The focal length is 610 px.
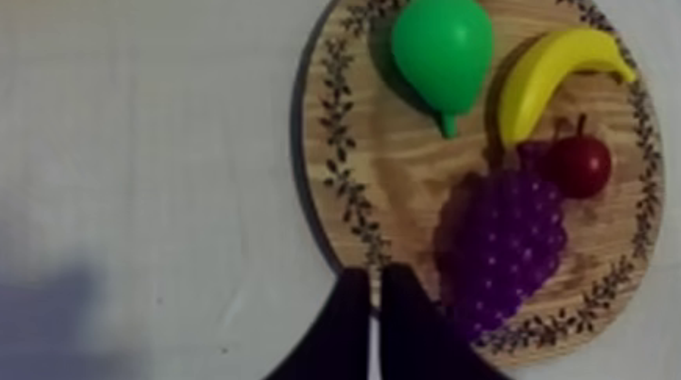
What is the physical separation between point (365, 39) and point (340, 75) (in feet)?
0.115

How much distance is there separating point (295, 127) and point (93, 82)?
134 mm

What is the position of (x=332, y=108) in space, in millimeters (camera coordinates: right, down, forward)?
(-5, -53, 395)

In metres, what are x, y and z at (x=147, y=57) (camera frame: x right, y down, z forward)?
(-0.123, -0.084, 0.365)

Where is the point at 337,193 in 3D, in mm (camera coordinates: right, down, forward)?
(-2, 2, 388)

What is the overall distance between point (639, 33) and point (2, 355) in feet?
1.951

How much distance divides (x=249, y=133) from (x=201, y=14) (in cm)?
8.7

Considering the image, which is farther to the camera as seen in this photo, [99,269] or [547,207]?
[547,207]

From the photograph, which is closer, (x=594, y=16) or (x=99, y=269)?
(x=99, y=269)

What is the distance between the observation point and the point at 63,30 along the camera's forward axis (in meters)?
0.348

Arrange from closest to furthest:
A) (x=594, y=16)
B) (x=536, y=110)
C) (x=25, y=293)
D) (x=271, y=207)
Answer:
(x=25, y=293)
(x=271, y=207)
(x=536, y=110)
(x=594, y=16)

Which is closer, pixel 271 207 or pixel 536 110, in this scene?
pixel 271 207

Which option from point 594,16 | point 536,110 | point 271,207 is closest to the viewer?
point 271,207

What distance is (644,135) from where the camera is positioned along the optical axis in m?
0.497

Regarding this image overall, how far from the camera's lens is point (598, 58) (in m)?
0.456

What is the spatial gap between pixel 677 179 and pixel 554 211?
209mm

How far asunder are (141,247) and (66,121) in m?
0.090

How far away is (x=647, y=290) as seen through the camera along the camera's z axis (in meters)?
0.477

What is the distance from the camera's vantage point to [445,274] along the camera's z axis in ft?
1.340

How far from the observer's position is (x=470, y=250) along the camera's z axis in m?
0.386

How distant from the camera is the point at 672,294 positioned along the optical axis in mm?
488

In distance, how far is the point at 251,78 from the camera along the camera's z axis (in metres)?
0.387

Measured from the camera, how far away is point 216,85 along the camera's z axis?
0.378 metres
